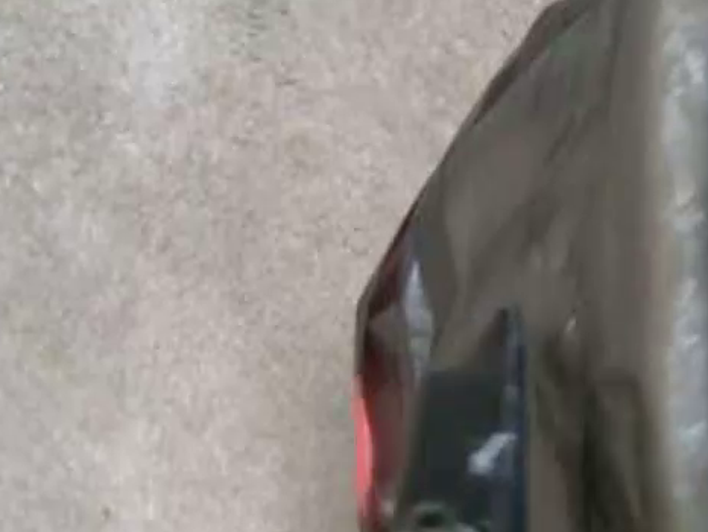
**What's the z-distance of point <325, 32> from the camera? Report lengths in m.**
0.322 metres

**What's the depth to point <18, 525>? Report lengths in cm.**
24.9 centimetres

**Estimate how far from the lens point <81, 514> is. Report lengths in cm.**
25.3 centimetres

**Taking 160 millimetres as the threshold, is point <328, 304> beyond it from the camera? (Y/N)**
Y

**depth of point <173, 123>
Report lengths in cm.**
29.3 centimetres

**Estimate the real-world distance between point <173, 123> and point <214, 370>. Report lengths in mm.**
71 millimetres

